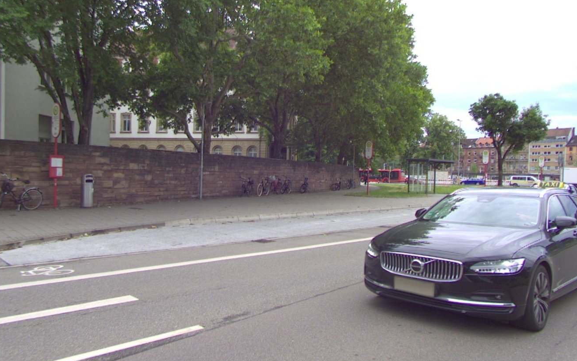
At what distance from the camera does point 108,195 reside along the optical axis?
1651cm

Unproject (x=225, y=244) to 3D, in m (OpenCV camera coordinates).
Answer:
(-1.54, 1.49, 10.44)

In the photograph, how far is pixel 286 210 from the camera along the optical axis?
1736 cm

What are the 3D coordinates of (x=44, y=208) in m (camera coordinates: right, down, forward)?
(-8.32, 0.92, 14.01)

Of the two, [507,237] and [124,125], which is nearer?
[507,237]

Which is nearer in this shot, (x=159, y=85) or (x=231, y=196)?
(x=159, y=85)

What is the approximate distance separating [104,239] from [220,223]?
4347 millimetres

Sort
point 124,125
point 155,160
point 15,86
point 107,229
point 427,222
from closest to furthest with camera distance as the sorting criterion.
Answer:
point 427,222, point 107,229, point 155,160, point 15,86, point 124,125

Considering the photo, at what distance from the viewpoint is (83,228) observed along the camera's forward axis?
10869 mm

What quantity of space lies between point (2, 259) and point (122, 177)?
9.83 metres

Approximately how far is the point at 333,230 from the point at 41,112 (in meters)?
18.3

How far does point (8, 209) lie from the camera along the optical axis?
13.3m

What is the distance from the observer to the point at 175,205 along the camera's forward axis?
17101 mm

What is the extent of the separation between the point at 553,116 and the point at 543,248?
58.1 m

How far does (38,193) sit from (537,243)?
563 inches

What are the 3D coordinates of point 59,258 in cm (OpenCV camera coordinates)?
(-442, 144, 796)

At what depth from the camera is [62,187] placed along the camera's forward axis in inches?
584

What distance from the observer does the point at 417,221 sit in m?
6.26

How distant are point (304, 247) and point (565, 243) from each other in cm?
552

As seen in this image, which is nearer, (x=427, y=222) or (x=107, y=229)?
(x=427, y=222)

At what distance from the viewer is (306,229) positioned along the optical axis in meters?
13.9

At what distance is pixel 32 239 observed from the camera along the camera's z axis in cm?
908

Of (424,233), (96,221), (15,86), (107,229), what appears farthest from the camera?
(15,86)
